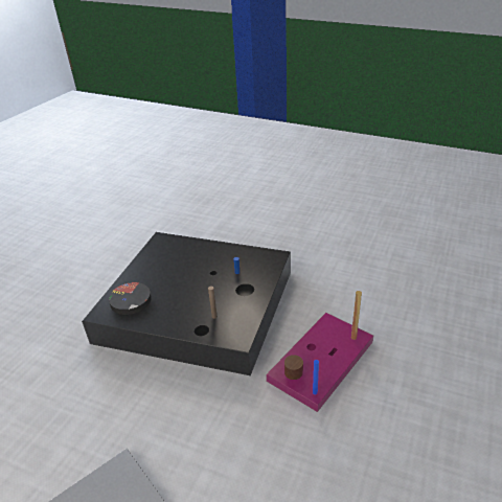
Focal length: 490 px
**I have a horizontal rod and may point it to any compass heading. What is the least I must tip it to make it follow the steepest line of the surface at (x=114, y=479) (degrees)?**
About 0 deg.

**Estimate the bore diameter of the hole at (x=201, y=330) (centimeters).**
About 1.4 centimetres.

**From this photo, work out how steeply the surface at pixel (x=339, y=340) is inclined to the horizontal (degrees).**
About 0 deg.

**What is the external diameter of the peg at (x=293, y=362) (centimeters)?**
About 1.7 centimetres.

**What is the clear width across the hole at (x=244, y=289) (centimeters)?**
About 2.0 centimetres.

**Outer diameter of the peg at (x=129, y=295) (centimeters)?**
About 4.0 centimetres.

